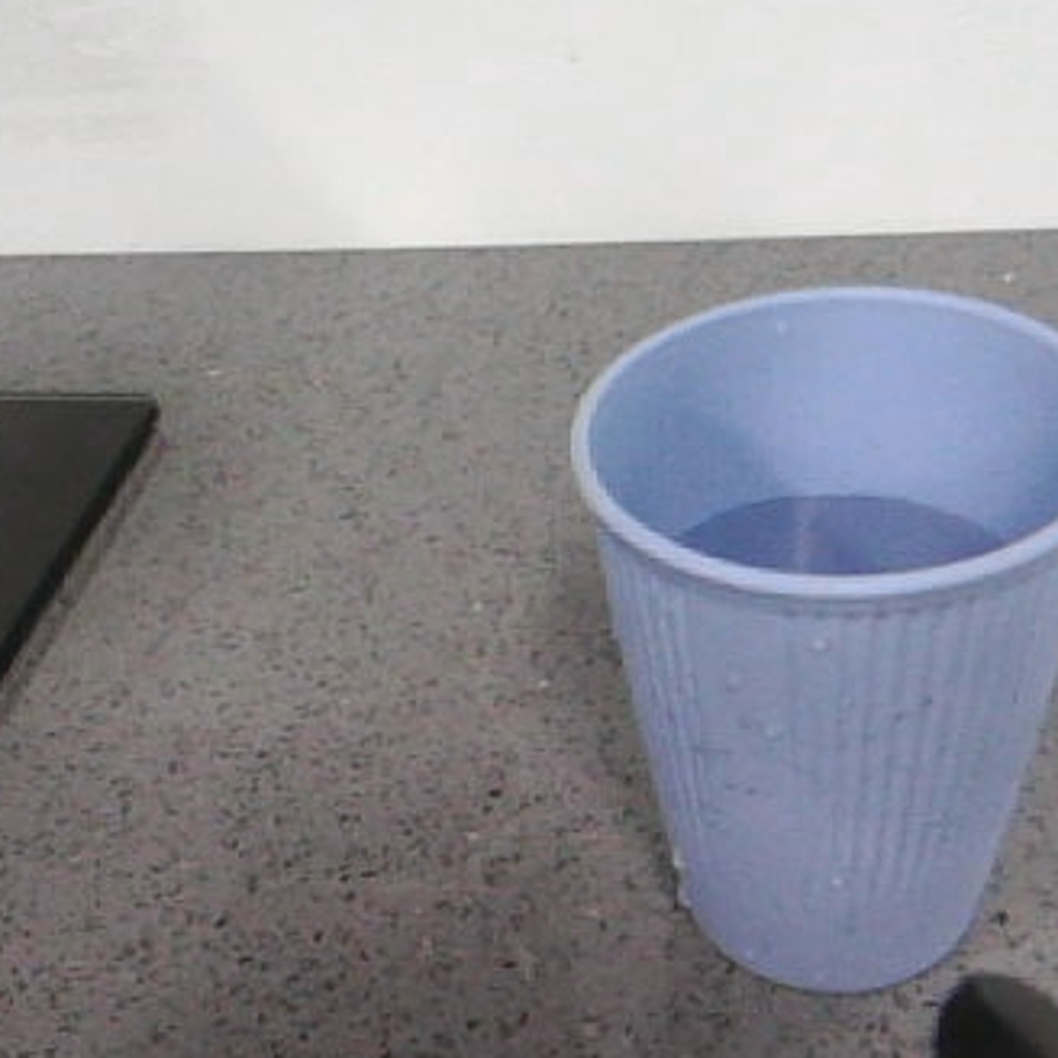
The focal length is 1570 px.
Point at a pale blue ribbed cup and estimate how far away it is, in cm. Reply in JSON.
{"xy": [837, 720], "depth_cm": 22.9}
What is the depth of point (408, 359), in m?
0.478
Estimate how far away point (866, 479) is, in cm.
28.2
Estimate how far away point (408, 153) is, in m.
0.511
